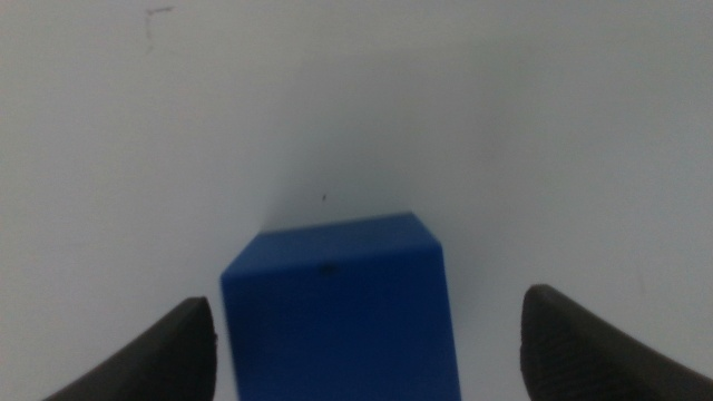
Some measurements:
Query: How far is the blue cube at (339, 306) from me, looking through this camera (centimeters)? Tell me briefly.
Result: The blue cube at (339, 306) appears at a camera distance of 13 centimeters.
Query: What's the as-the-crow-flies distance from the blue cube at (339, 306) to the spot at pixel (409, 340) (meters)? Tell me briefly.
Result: From the blue cube at (339, 306) to the spot at pixel (409, 340) it is 0.02 meters.
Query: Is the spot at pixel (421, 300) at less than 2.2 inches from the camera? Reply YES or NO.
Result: NO
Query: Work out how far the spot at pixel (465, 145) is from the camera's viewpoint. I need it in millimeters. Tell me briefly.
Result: In this image, the depth of the spot at pixel (465, 145) is roughly 166 millimeters.
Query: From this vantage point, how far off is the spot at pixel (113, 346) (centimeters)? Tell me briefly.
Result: The depth of the spot at pixel (113, 346) is 18 centimeters.
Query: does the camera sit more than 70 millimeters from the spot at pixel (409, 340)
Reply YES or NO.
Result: YES
